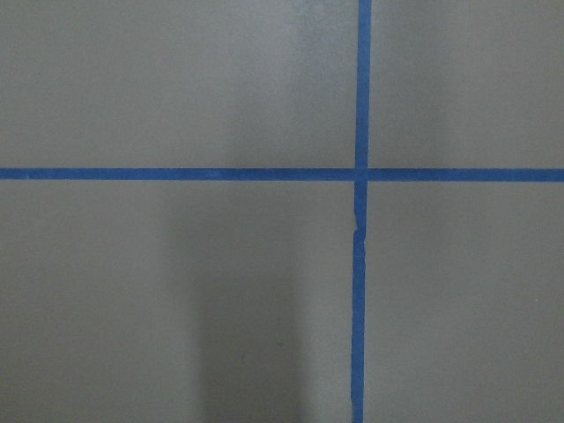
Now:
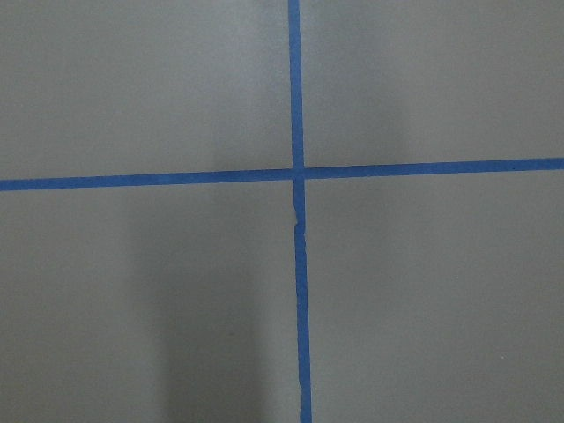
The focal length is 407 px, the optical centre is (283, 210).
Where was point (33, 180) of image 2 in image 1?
[78, 169]
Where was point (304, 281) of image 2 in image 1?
[361, 292]
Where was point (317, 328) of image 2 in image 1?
[373, 343]
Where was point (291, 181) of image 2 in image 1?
[352, 182]
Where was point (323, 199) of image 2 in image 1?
[387, 204]
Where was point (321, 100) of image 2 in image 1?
[390, 93]
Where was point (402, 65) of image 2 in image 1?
[485, 57]
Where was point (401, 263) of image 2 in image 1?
[470, 278]
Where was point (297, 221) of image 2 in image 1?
[356, 227]
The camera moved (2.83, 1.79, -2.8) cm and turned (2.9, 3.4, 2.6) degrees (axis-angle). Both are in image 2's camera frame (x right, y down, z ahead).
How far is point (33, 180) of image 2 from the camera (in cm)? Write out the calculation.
Same point in image 1: (78, 169)
Lens distortion: small
Corrected for the turn = (78, 169) rotated by (-2.9, -3.4, -2.6) degrees = (46, 199)
Shift in y = 199 - 180 = 19 px
Pixels from centre = 199 - 210 = -11 px
Depth = (focal length · move down - pixels from centre · move ahead) / shift = (407 · 1.79 - (-11) · (-2.8)) / 19 = (728.53 - 30.8) / 19 = 697.73 / 19 = 36.7 cm
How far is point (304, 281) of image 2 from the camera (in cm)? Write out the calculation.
Same point in image 1: (361, 292)
Lens distortion: small
Corrected for the turn = (361, 292) rotated by (-2.9, -3.4, -2.6) degrees = (341, 310)
Shift in x = 341 - 304 = 37 px
Pixels from centre = 341 - 283 = 58 px
Depth = (focal length · move right - pixels from centre · move ahead) / shift = (407 · 2.83 - 58 · (-2.8)) / 37 = (1151.81 - (-162.4)) / 37 = 1314.21 / 37 = 35.5 cm
